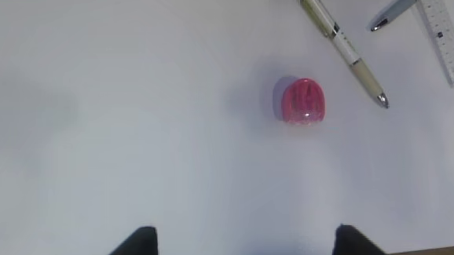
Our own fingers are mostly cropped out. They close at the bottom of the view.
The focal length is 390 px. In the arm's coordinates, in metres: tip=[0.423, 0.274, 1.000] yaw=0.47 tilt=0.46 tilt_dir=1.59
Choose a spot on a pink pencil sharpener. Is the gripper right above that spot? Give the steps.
Pink pencil sharpener: at (304, 97)
Going straight down, the gripper lands at: (189, 197)
Error right in the image ≈ 0.099 m
Error up in the image ≈ 0.090 m
Image right, in the arm's axes = (cos(yaw), sin(yaw)) = (cos(0.47), sin(0.47)) = (0.892, 0.453)
Image up, in the arm's axes = (-sin(yaw), cos(yaw)) = (-0.453, 0.892)
Move = error right · image right + error up · image up = 0.099 · (0.892, 0.453) + 0.090 · (-0.453, 0.892) = (0.048, 0.125) m
New position = tip + move = (0.423, 0.274) + (0.048, 0.125) = (0.471, 0.399) m
Distance to move = √(0.048² + 0.125²) = 0.134 m
Lined up (within 0.02 m)? 0.134 ≥ 0.02, so no
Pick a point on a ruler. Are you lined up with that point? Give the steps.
Ruler: at (437, 20)
Going straight down, the gripper lands at: (189, 197)
Error right in the image ≈ 0.242 m
Error up in the image ≈ 0.176 m
Image right, in the arm's axes = (cos(yaw), sin(yaw)) = (cos(0.47), sin(0.47)) = (0.892, 0.453)
Image up, in the arm's axes = (-sin(yaw), cos(yaw)) = (-0.453, 0.892)
Move = error right · image right + error up · image up = 0.242 · (0.892, 0.453) + 0.176 · (-0.453, 0.892) = (0.136, 0.267) m
New position = tip + move = (0.423, 0.274) + (0.136, 0.267) = (0.559, 0.541) m
Distance to move = √(0.136² + 0.267²) = 0.300 m
Lined up (within 0.02 m)? 0.300 ≥ 0.02, so no
